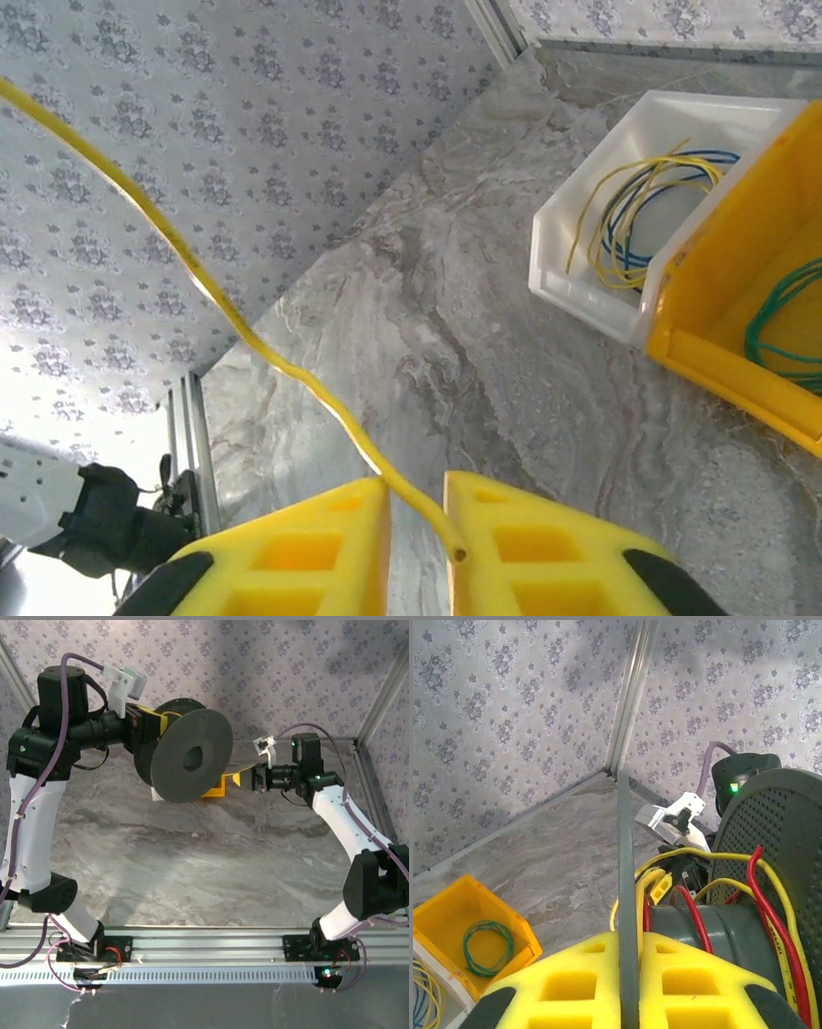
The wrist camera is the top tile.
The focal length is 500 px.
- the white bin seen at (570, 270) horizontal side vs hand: right
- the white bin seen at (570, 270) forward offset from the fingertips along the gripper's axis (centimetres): 33
